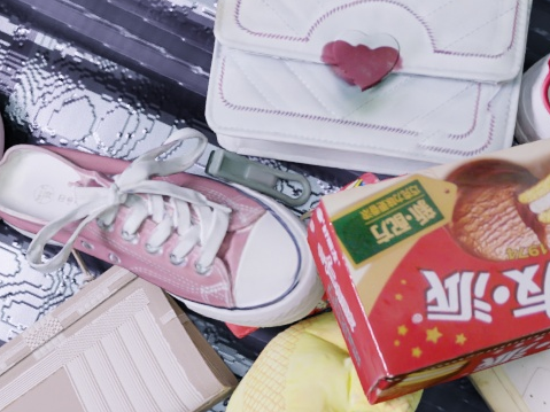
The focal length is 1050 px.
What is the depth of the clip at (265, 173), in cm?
72.4
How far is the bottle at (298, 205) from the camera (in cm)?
70.6
